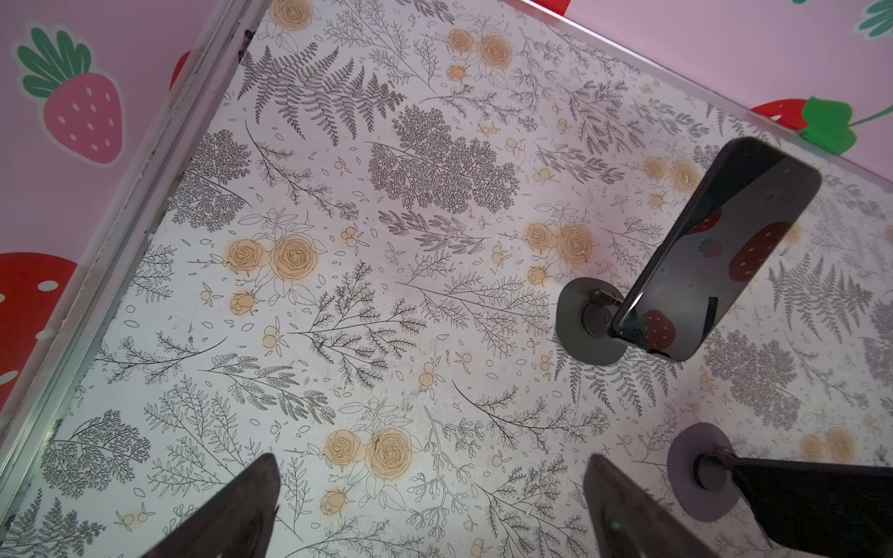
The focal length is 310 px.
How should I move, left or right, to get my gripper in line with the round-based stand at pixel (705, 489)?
right
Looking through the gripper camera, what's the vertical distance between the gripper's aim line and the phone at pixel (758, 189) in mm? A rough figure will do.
up by 51
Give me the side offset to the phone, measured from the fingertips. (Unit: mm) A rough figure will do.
right by 210
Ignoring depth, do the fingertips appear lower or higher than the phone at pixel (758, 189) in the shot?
lower
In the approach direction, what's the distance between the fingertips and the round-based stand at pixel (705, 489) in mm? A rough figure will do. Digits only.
123
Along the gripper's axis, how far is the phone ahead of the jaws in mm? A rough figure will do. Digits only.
146
